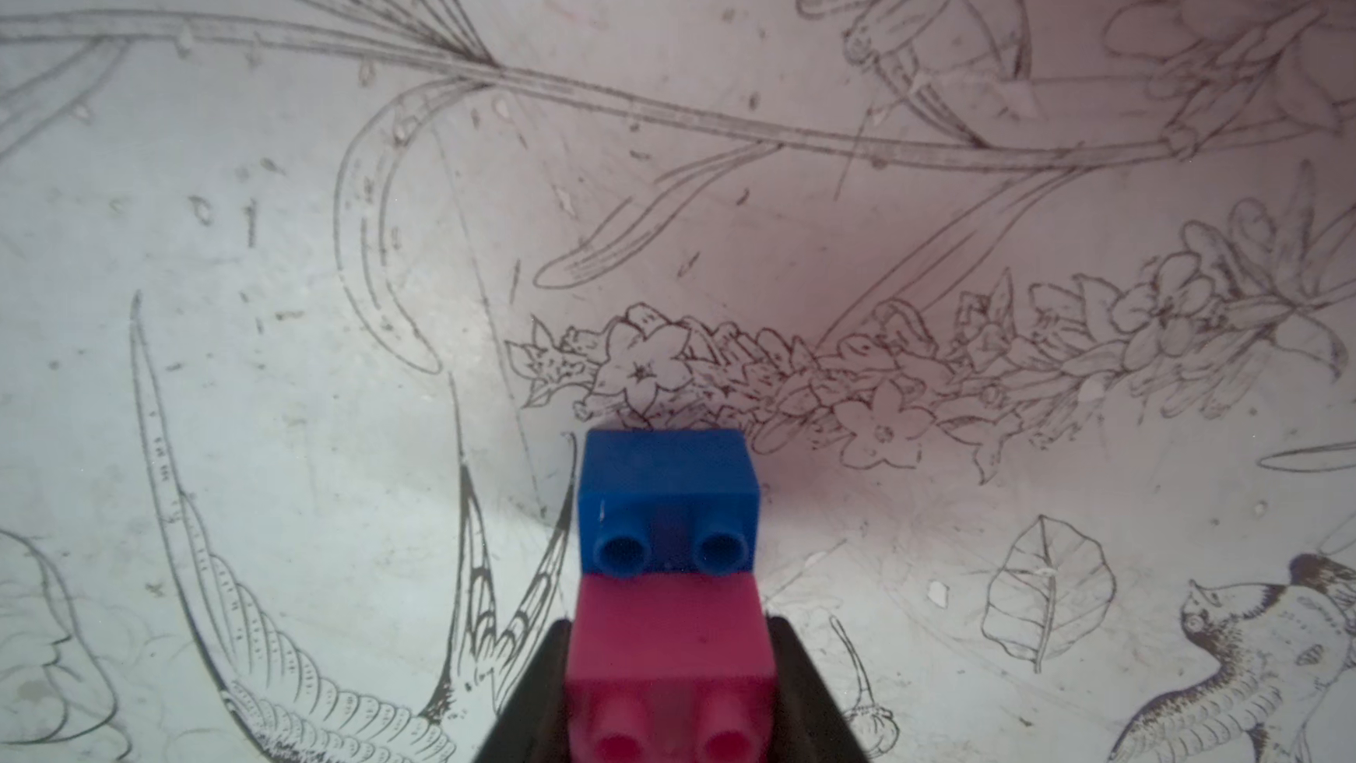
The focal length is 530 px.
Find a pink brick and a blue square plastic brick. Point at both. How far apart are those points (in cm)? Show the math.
Pink brick: at (668, 651), depth ≈ 8.0 cm
Blue square plastic brick: at (668, 492), depth ≈ 8.8 cm
Offset across the image ≈ 2.1 cm
Depth offset = 8.8 - 8.0 = 0.8 cm
Straight-line distance = √(offset across the image² + depth offset²) = √(2.1² + 0.8²) = 2.2 cm
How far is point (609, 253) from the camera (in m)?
0.09
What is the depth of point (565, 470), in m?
0.11
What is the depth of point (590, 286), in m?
0.09
